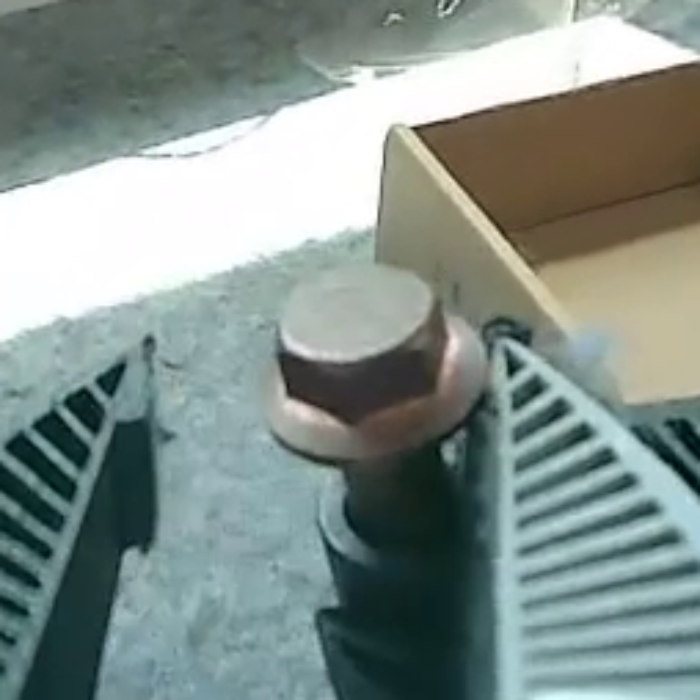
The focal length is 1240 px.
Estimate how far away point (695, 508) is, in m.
0.094
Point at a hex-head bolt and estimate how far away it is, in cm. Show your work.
Position in the image: (381, 376)
Edges: (275, 353), (483, 382)
Size in the image = sqrt((483 - 275)^2 + (382 - 353)^2) = 210 px
Real size ≈ 1.9 cm
Depth = focal length * real size / size in the image = 1240 * 1.9 / 210 = 11.2 cm
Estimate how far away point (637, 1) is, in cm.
47.0
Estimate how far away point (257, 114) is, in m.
0.446
